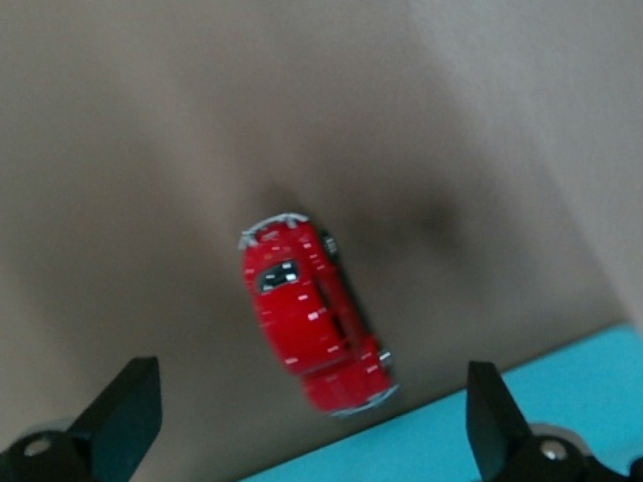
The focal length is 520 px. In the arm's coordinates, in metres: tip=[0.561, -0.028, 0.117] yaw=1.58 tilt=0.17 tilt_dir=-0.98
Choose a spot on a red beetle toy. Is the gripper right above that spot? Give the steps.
Red beetle toy: at (312, 316)
Spot straight below the gripper: (360, 252)
Offset right in the picture: about -0.018 m
Offset up in the picture: about -0.019 m
Picture right, in the arm's axes = (cos(yaw), sin(yaw)) = (cos(1.58), sin(1.58)) = (-0.009, 1.000)
Picture up, in the arm's axes = (-sin(yaw), cos(yaw)) = (-1.000, -0.009)
Move = offset right * picture right + offset up * picture up = -0.018 * (-0.009, 1.000) + (-0.019) * (-1.000, -0.009) = (0.019, -0.018) m
Target = tip + move = (0.561, -0.028) + (0.019, -0.018) = (0.580, -0.046) m
Length of the move = sqrt(0.019^2 + (-0.018)^2) = 0.026 m
Lined up (within 0.02 m)? 0.026 >= 0.02, so no
